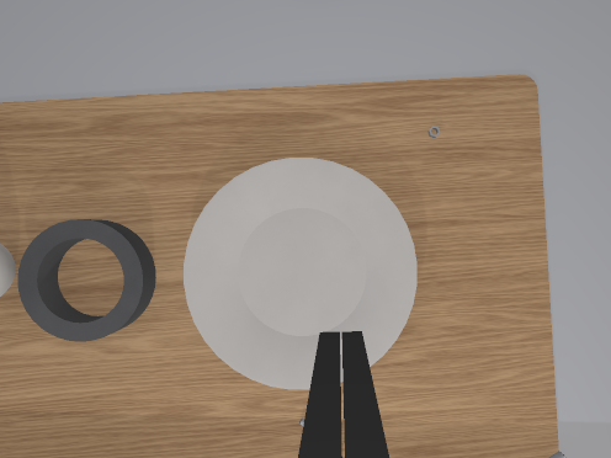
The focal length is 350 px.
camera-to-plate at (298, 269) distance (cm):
34.3
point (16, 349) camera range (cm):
36.6
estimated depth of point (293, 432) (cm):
34.8
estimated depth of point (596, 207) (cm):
32.7
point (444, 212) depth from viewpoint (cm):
33.6
